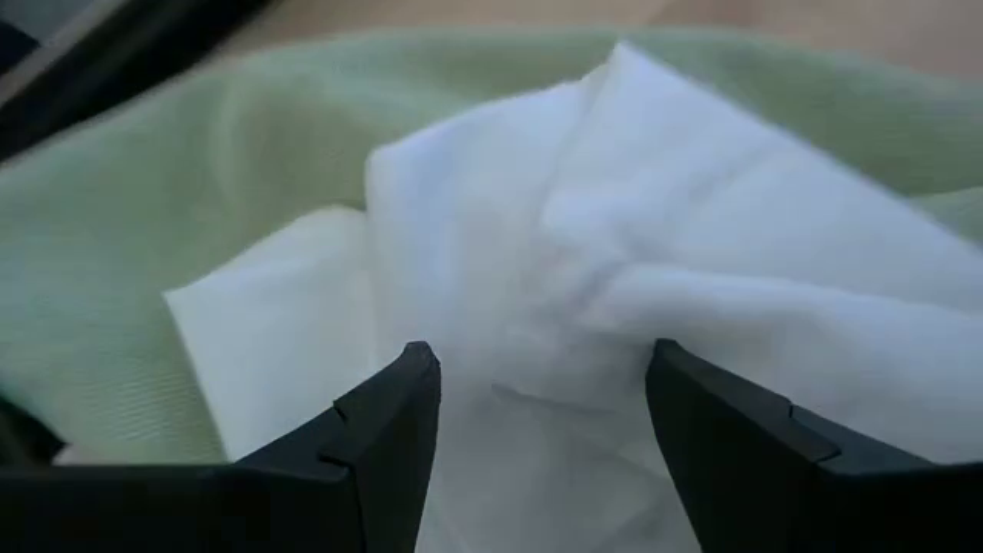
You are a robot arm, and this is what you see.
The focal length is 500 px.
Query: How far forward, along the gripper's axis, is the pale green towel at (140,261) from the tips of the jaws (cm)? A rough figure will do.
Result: 6 cm
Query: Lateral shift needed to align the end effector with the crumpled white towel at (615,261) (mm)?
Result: right 18 mm
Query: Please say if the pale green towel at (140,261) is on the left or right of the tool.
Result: left
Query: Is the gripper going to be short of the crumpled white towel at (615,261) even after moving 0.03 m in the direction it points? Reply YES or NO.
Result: NO
